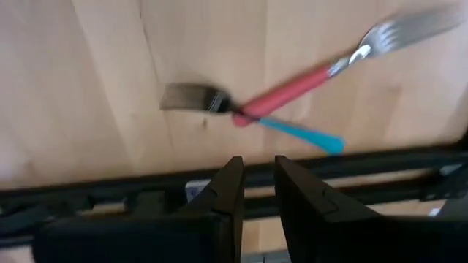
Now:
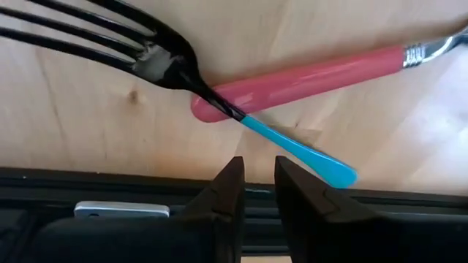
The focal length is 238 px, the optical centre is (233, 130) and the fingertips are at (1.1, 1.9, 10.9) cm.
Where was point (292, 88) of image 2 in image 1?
[280, 99]
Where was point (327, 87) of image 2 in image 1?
[296, 95]
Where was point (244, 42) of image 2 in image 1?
[251, 81]
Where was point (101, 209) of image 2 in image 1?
[198, 185]
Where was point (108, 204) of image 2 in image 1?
[202, 181]
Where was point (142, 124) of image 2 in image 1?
[210, 137]
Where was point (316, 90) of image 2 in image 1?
[292, 98]
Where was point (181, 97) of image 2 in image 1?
[227, 116]
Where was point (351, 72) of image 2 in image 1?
[306, 84]
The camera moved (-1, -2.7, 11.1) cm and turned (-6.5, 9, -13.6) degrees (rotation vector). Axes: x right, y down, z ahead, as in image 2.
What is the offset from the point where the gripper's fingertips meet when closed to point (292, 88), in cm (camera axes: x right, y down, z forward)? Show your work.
Match in image 1: (280, 99)
Lens distortion: small
Without the rotation = (280, 99) rotated by (6.5, -9, 13.6) degrees = (252, 80)
Parallax in x = 252 - 292 = -40 px
Pixels from centre = 252 - 233 = 19 px
Depth = (focal length * move right - pixels from centre * move ahead) / parallax = (238 * (-1) - 19 * 11.1) / (-40) = (-238 - 210.9) / (-40) = -448.9 / (-40) = 11.2 cm
Right of the camera = (x - centre x) * depth / focal length = (292 - 233) * 11.2 / 238 = 2.8 cm
Down from the camera = (y - centre y) * depth / focal length = (88 - 130) * 11.2 / 238 = -2.0 cm
Offset = (right, down, depth) - fingertips = (2.8, -2.0, 11.2) - (1.1, 1.9, 10.9) = (1.7, -3.9, 0.3) cm
Is that point where the fingertips would close? no
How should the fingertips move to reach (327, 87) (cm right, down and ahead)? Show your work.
Match in image 1: (296, 95)
Lens distortion: small
Without the rotation = (296, 95) rotated by (6.5, -9, 13.6) degrees = (268, 80)
Parallax in x = 268 - 327 = -59 px
Pixels from centre = 268 - 233 = 35 px
Depth = (focal length * move right - pixels from centre * move ahead) / parallax = (238 * (-1) - 35 * 11.1) / (-59) = (-238 - 388.5) / (-59) = -626.5 / (-59) = 10.6 cm
Right of the camera = (x - centre x) * depth / focal length = (327 - 233) * 10.6 / 238 = 4.2 cm
Down from the camera = (y - centre y) * depth / focal length = (87 - 130) * 10.6 / 238 = -1.9 cm
Offset = (right, down, depth) - fingertips = (4.2, -1.9, 10.6) - (1.1, 1.9, 10.9) = (3.1, -3.8, -0.3) cm
Is that point where the fingertips would close? no
